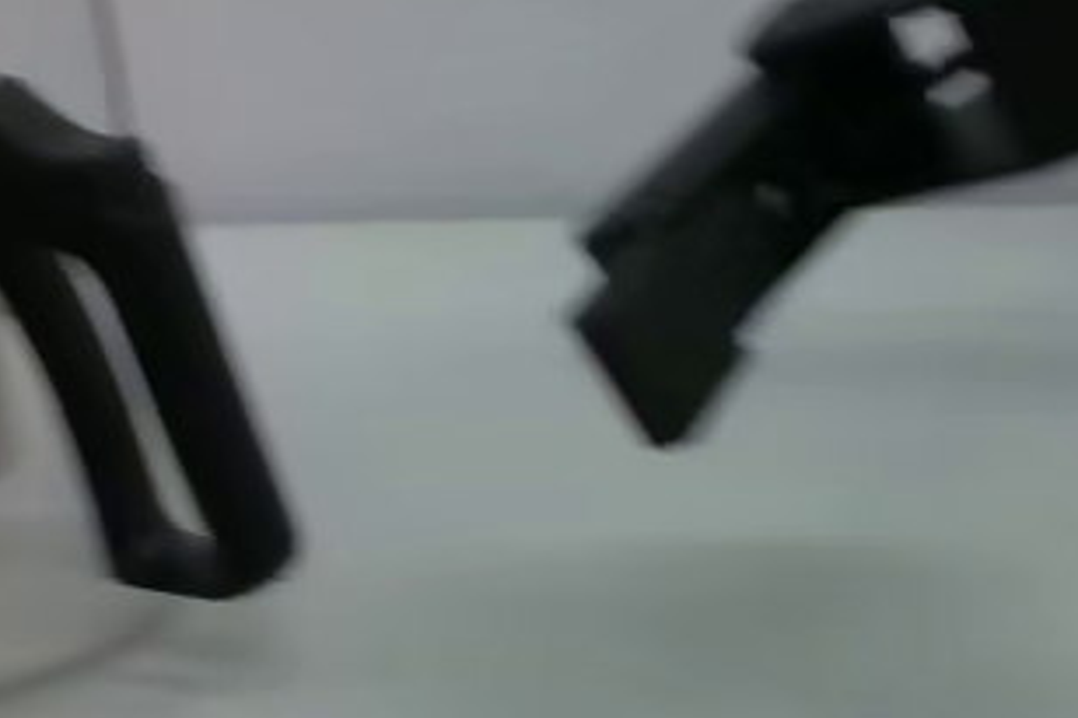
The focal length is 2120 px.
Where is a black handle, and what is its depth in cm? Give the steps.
Pixel: (43, 190)
Edge pixels: (2, 80), (239, 595)
Size in pixels = sqrt((239 - 2)^2 + (595 - 80)^2) = 567 px
Actual size: about 11.0 cm
Depth = focal length * actual size / size in pixels = 2120 * 11.0 / 567 = 41.1 cm
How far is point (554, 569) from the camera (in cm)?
48.4
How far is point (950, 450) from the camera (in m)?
0.54
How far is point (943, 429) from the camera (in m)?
0.55
